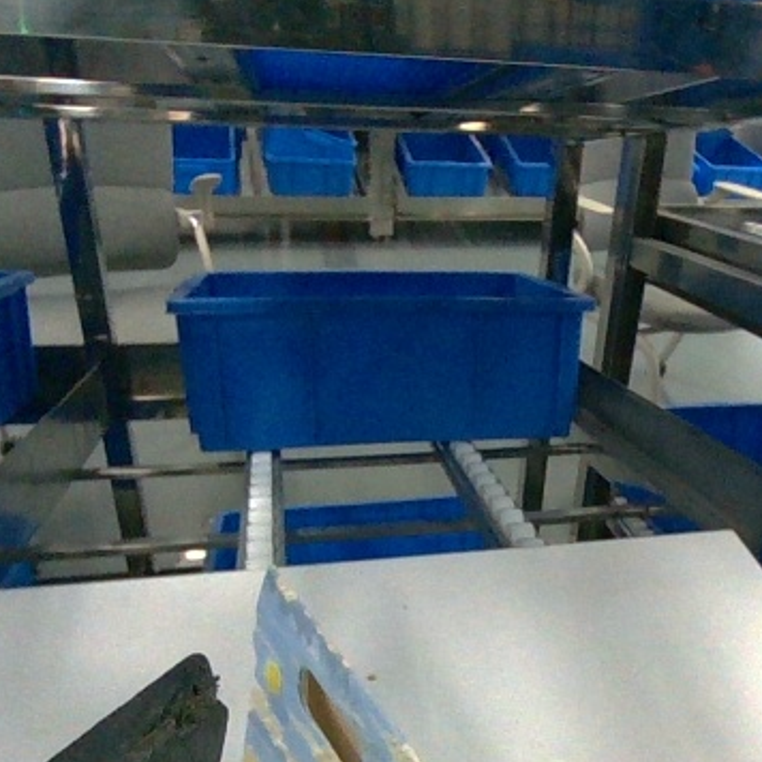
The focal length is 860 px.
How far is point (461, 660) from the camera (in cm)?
51.7
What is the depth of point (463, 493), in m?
0.96
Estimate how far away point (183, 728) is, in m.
0.09
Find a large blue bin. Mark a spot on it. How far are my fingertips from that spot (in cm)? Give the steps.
Where the fingertips would meet: at (580, 687), depth ≈ 10.1 cm
Large blue bin: at (300, 358), depth ≈ 93.5 cm
Forward = object depth − fingertip depth = 93.5 − 10.1 = 83.4 cm
Right of the fingertips ≈ -23.1 cm
Down from the fingertips ≈ -17.0 cm
Total distance = √(forward² + right² + down²) = √(83.4² + (-23.1)² + (-17.0)²) = 88.2 cm
